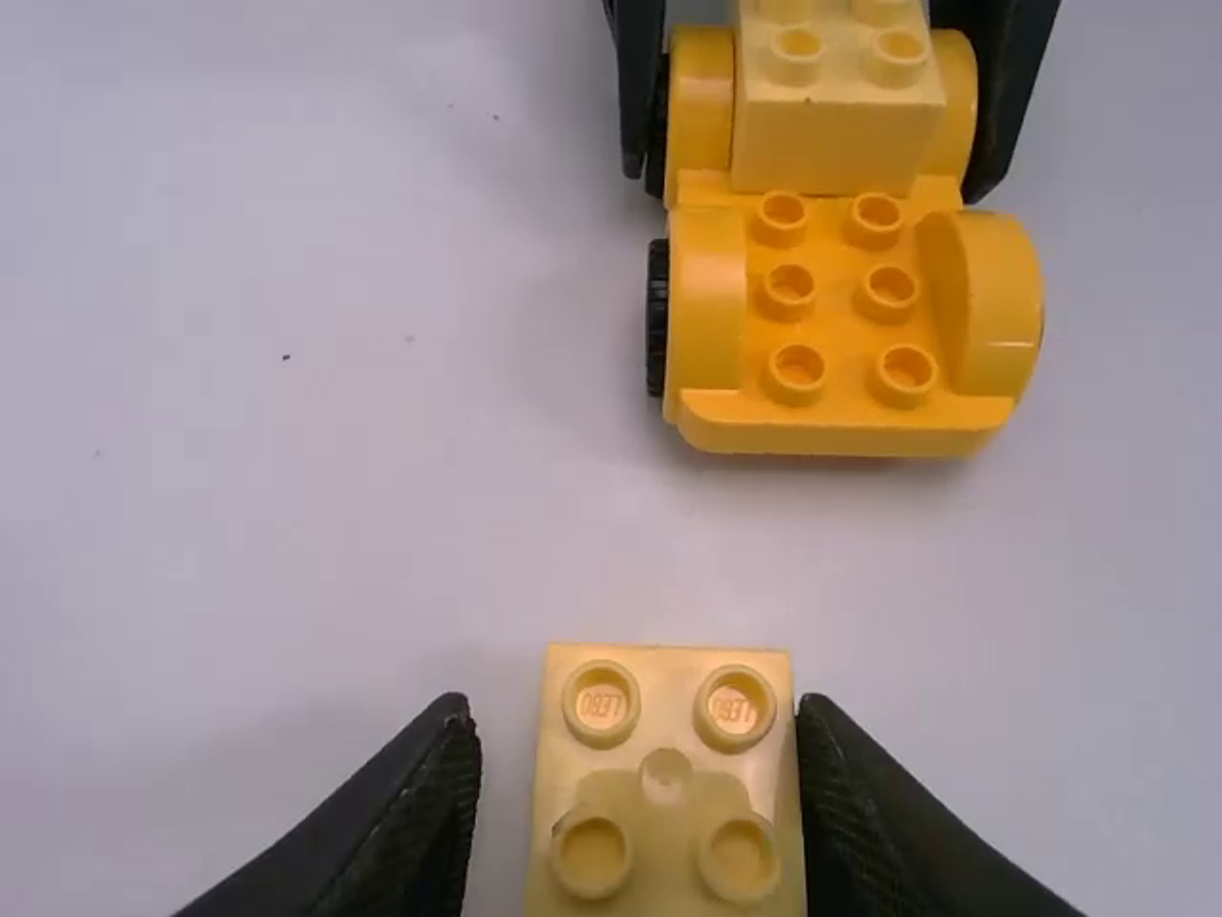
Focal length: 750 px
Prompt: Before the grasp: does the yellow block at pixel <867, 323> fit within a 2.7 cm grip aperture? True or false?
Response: false

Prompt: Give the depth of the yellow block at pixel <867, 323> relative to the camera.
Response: approximately 11.8 cm

